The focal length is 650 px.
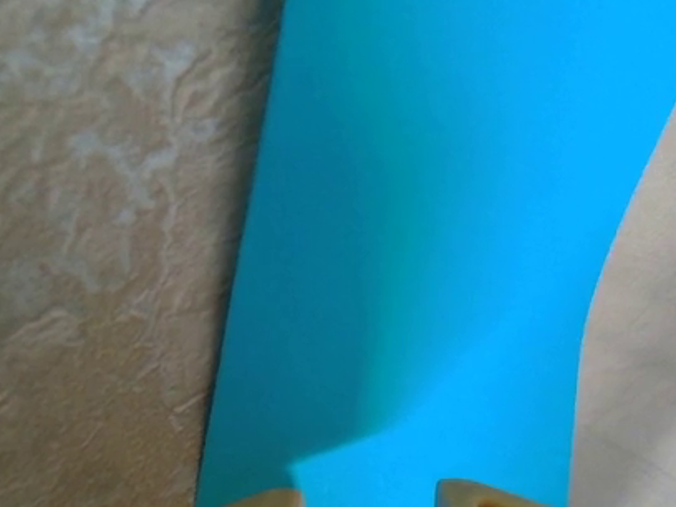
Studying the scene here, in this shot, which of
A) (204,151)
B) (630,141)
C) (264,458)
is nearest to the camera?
(204,151)

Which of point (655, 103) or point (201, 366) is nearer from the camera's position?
point (201, 366)

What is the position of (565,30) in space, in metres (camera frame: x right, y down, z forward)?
(0.035, -0.034, 0.099)

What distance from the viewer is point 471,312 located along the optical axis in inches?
4.21

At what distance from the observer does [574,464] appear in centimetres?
17.5

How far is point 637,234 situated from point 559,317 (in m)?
0.036

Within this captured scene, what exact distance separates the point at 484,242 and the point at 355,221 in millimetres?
30

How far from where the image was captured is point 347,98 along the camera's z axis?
7.4cm

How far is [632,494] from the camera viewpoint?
23.3 centimetres

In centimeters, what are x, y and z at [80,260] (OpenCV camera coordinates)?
(-2.3, 0.1, 5.9)

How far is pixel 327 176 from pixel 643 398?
0.168m

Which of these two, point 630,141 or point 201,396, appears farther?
point 630,141

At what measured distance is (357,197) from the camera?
8.1 cm

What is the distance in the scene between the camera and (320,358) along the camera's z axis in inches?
3.37

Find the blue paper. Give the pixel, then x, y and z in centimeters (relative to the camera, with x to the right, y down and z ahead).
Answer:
(481, 179), at (2.2, -1.1, 9.7)

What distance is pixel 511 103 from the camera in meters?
0.096

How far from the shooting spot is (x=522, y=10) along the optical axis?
0.298ft
